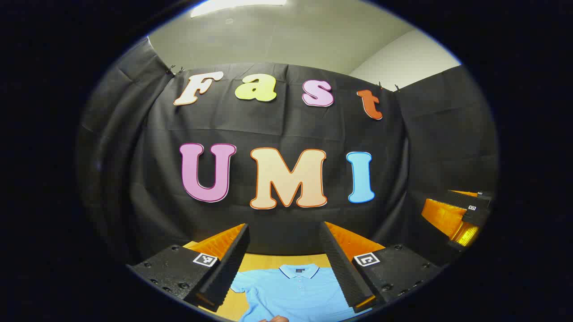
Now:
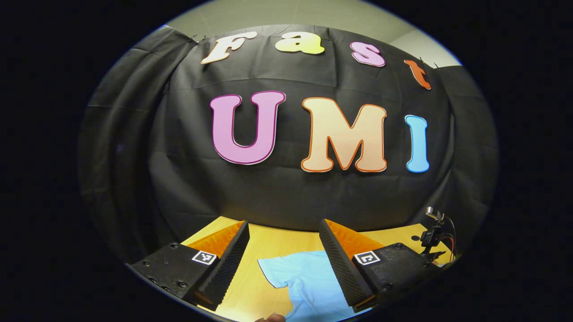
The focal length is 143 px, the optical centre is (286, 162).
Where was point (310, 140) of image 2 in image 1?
[256, 184]
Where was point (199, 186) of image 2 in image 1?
[173, 217]
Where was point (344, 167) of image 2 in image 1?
[286, 205]
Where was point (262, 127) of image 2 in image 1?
[218, 174]
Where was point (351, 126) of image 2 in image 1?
[291, 171]
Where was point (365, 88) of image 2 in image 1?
[308, 133]
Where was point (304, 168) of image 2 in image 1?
[252, 206]
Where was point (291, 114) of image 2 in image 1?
[241, 162]
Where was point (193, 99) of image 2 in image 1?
[166, 141]
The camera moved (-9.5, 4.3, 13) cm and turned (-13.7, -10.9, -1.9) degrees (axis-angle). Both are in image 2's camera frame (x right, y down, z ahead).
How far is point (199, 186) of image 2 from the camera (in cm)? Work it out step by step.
Same point in image 1: (173, 217)
Lens distortion: too large to triangulate
Estimated depth ≈ 57.8 cm
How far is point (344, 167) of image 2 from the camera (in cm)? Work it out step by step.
Same point in image 1: (286, 205)
Lens distortion: too large to triangulate
Estimated depth ≈ 47.6 cm
